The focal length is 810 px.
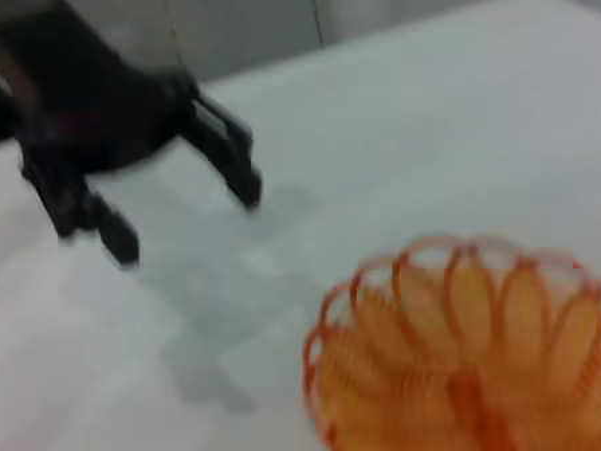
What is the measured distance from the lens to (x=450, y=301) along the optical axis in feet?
1.209

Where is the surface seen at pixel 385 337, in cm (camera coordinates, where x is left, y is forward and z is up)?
(-3.8, 36.0, -5.0)

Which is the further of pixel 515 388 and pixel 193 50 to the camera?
pixel 193 50

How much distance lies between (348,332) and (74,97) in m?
0.157

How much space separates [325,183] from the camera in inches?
22.18

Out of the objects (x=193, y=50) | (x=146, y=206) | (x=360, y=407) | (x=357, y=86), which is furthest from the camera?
(x=193, y=50)

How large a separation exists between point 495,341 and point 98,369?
213mm

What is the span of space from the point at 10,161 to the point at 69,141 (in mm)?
362

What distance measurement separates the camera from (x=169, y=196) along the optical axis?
58.8cm

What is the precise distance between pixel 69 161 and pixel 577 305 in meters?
0.225

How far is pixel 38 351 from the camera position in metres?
0.461

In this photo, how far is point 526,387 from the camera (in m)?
0.339

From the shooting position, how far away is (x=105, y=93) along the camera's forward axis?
0.365m

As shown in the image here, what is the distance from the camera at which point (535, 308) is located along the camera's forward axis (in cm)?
35.2

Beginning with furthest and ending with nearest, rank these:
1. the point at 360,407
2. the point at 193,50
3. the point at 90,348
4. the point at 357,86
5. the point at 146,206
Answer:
1. the point at 193,50
2. the point at 357,86
3. the point at 146,206
4. the point at 90,348
5. the point at 360,407

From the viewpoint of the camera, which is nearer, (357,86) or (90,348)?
(90,348)

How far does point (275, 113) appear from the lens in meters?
0.676

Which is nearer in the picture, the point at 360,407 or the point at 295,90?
the point at 360,407

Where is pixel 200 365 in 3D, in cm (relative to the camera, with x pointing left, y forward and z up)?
(5.2, 42.6, -7.4)

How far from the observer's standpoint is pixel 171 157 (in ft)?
2.104

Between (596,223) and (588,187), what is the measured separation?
1.58 inches

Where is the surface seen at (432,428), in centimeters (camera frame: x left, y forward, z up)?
(-5.4, 32.9, -8.3)

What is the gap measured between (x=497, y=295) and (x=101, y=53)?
211mm
